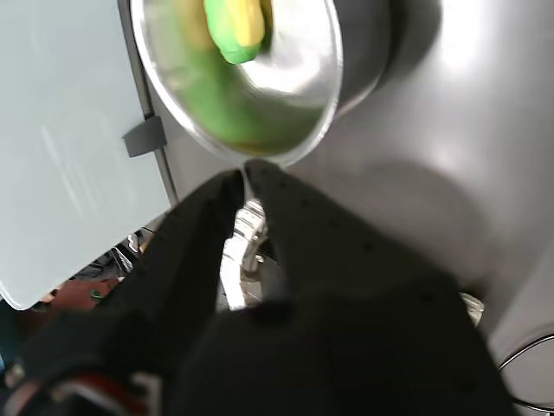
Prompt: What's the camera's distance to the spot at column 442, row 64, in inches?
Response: 9.2

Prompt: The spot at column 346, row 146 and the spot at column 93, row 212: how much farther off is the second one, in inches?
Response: 7.9

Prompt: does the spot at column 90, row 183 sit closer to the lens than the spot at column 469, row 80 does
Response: no

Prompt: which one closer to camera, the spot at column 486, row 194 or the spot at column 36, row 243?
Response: spot at column 486, row 194

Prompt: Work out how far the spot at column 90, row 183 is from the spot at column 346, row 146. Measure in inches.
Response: 15.4

